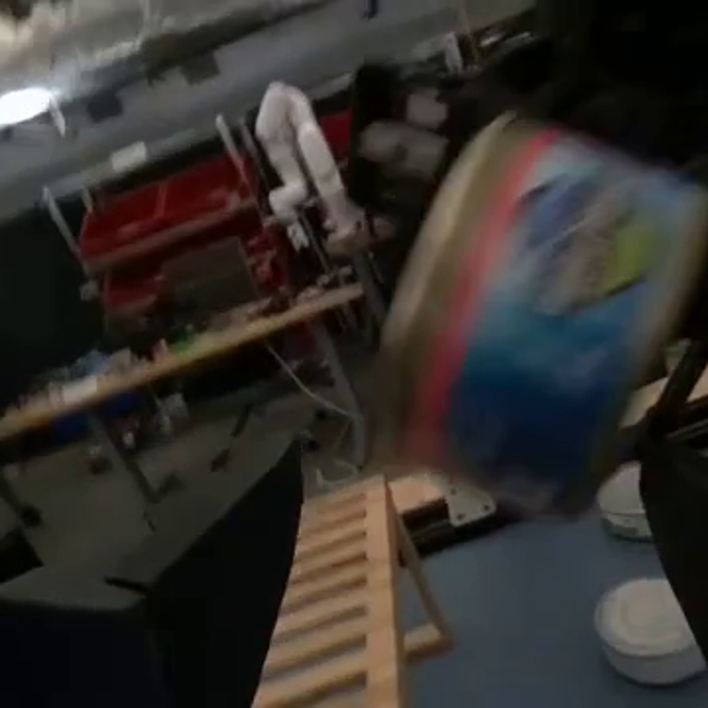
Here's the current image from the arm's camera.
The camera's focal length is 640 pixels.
> Suppose the image is mirrored across its horizontal midline. Is the lid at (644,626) then left or right of centre?
Options: right | left
right
> If you stood beside the camera facing the same way as the lens, which side is the lid on, right or left?
Options: left | right
right
